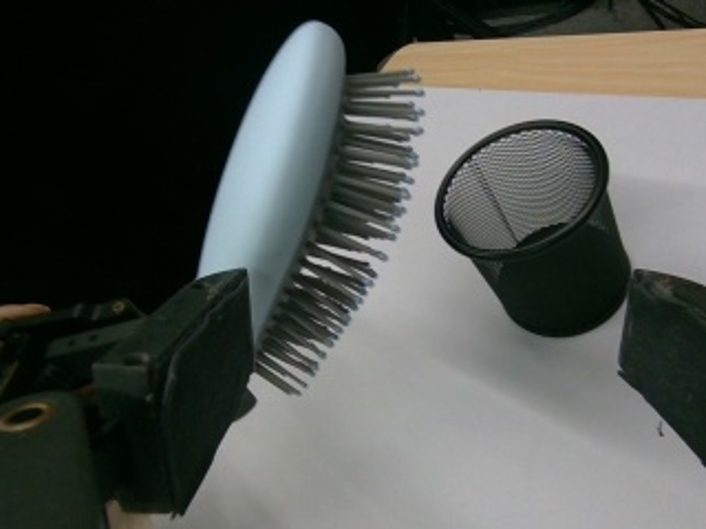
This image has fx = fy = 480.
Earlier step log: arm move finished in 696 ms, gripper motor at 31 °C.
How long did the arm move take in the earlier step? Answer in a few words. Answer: 696 ms
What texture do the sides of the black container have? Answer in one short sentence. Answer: The sides are a fine see-through mesh.
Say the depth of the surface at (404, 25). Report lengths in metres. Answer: 1.405 m.
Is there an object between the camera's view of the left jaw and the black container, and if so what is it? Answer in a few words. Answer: Yes, a light blue hairbrush.
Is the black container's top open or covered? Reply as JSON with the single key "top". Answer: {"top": "open"}
